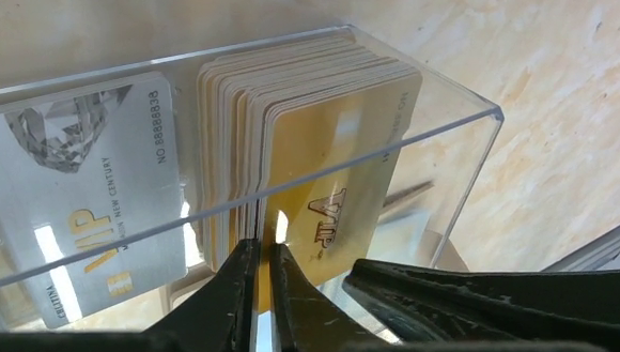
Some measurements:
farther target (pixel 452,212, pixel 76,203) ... pixel 452,212
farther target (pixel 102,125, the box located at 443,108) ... the box located at 443,108
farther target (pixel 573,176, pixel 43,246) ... pixel 573,176
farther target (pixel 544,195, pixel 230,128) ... pixel 544,195
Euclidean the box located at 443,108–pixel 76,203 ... 6.6 in
